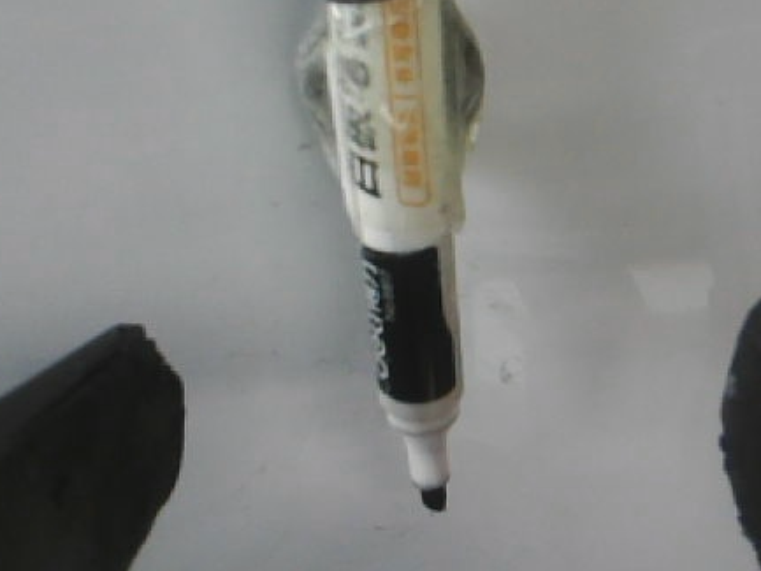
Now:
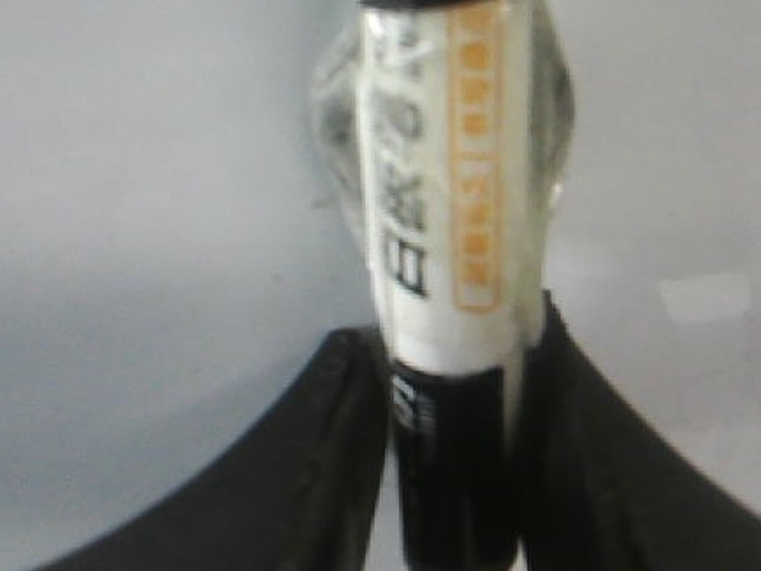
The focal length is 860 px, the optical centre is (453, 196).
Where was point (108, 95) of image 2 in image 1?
[157, 72]
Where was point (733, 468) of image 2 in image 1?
[641, 367]
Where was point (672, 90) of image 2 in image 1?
[573, 66]
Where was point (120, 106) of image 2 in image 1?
[166, 80]
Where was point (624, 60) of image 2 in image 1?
[536, 44]
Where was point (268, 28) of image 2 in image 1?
[273, 22]
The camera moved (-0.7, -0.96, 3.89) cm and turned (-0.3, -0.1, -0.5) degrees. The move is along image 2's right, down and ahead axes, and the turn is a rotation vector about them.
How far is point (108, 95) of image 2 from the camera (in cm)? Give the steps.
In image 1: (157, 72)
Lens distortion: small
With the camera's turn undone = (157, 72) rotated by (0.3, 0.1, 0.5) degrees = (160, 65)
Disparity in x = 160 - 108 = 52 px
Pixels from centre = 160 - 453 = -293 px
Depth = (focal length * move right - pixels from centre * move ahead) / disparity = (860 * (-0.7) - (-293) * 3.89) / 52 = (-602 - (-1139.77)) / 52 = 537.77 / 52 = 10.3 cm
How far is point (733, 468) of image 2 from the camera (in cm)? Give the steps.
In image 1: (641, 367)
Lens distortion: small
With the camera's turn undone = (641, 367) rotated by (0.3, 0.1, 0.5) degrees = (641, 364)
Disparity in y = 364 - 468 = -104 px
Pixels from centre = 364 - 196 = 168 px
Depth = (focal length * move down - pixels from centre * move ahead) / disparity = (860 * (-0.96) - 168 * 3.89) / (-104) = (-825.6 - 653.52) / (-104) = -1479.12 / (-104) = 14.2 cm
